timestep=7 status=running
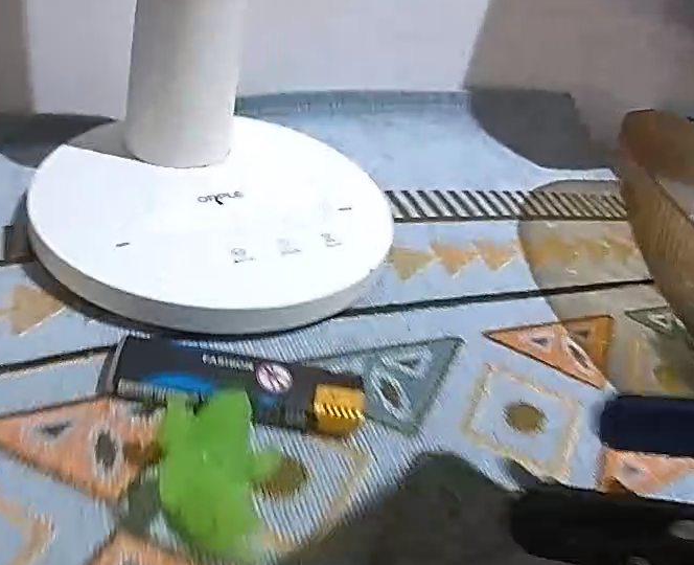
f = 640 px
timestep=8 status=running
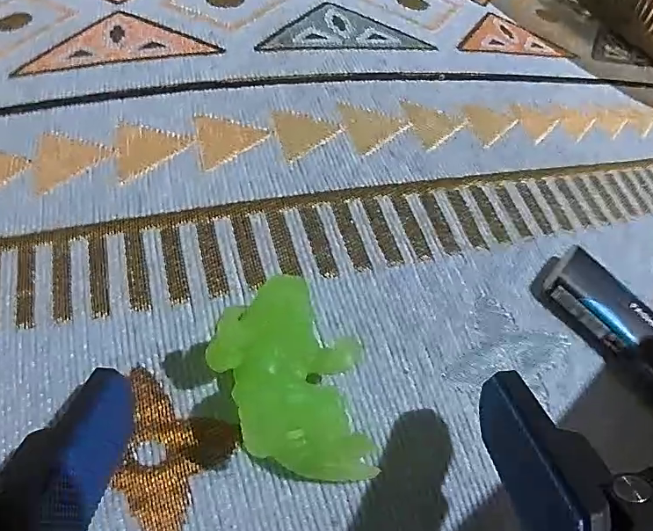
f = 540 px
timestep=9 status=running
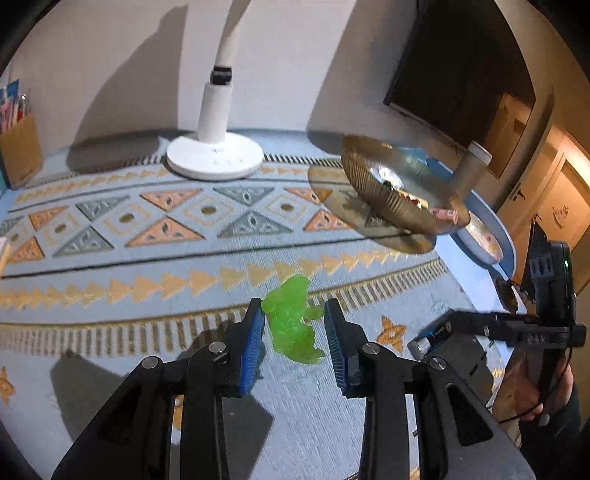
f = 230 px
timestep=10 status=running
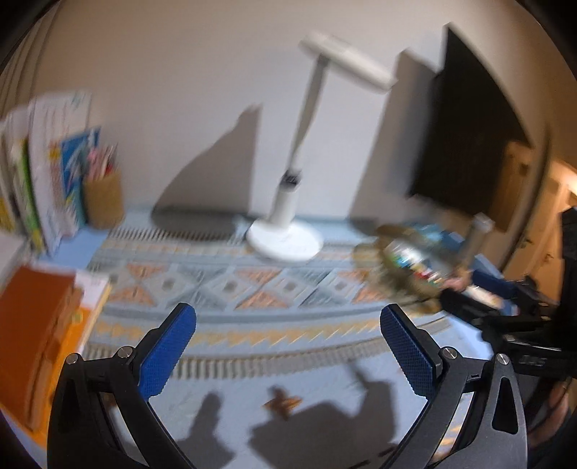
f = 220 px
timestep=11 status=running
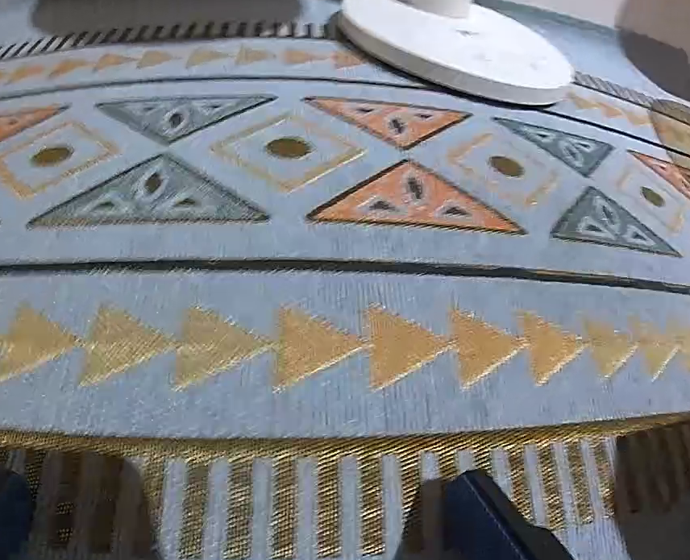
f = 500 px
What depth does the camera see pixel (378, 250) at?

Estimated at 166 mm.

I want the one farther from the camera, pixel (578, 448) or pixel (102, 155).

Pixel (102, 155), it's more distant.

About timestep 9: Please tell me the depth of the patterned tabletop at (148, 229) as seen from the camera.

203 mm.

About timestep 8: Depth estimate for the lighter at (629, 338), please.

Somewhere near 150 mm.

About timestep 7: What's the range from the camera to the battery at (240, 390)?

Its depth is about 183 mm.

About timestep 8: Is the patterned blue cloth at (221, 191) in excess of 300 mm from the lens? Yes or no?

no

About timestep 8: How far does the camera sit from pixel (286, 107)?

Approximately 189 mm.

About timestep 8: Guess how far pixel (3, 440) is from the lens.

That's 106 mm.

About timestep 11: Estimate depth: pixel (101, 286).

Pixel (101, 286) sits about 138 mm away.

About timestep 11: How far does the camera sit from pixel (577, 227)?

198 mm from the camera.

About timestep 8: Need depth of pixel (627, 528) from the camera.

Somewhere near 67 mm.

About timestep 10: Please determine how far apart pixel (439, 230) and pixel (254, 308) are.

I get 664 mm.

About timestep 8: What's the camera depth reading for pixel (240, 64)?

That's 198 mm.

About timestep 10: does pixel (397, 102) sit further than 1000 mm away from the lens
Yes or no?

no

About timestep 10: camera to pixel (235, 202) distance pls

Depth: 511 mm.

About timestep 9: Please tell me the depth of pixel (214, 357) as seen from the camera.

Looks like 72 mm.

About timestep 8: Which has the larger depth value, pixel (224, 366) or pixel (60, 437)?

Farther: pixel (224, 366)

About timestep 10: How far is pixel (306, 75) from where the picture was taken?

Approximately 380 mm.

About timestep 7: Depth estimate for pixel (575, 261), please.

Looks like 338 mm.

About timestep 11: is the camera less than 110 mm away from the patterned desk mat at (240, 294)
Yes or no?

no

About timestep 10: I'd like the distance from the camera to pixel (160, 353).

It's roughly 70 mm from the lens.

